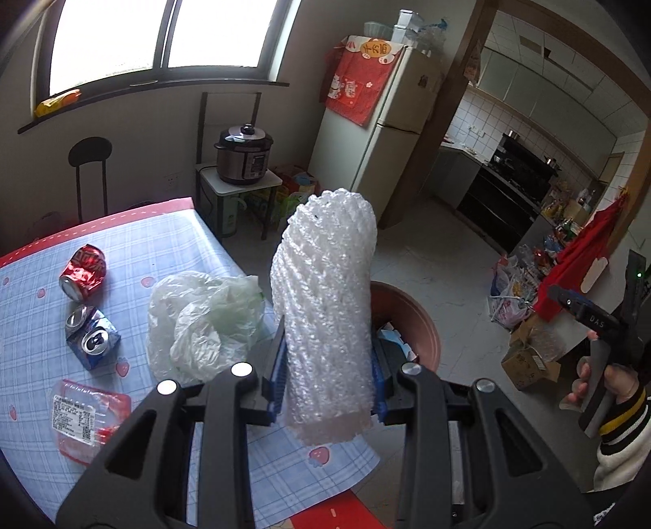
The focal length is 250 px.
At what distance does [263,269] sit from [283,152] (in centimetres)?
86.4

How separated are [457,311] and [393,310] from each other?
4.448 feet

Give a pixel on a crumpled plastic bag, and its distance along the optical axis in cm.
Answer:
[204, 322], 26.1 cm

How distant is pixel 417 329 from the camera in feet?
1.74

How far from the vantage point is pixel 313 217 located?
0.379 ft

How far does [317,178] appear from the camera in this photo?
1.71 metres

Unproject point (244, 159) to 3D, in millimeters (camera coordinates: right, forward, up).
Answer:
(-381, 1065, 476)

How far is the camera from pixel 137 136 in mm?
875

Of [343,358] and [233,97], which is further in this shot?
[233,97]

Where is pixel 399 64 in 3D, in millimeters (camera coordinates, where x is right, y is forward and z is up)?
(387, 971, 1036)

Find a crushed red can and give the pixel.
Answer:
[84, 272]

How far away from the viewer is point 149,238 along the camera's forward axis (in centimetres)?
41.5

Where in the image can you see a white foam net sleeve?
(330,301)

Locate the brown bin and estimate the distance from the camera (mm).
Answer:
(423,322), 518 mm

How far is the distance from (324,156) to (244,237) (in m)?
0.75

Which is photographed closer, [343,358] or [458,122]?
[343,358]

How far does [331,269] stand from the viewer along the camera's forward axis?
9.9cm

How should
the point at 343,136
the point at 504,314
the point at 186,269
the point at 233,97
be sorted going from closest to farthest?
1. the point at 186,269
2. the point at 233,97
3. the point at 343,136
4. the point at 504,314

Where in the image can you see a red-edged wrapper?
[88, 419]

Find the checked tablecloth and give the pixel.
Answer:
(41, 366)

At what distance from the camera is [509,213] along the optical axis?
2.33m

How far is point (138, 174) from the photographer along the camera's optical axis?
1.02 metres

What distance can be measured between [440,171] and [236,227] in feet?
7.77
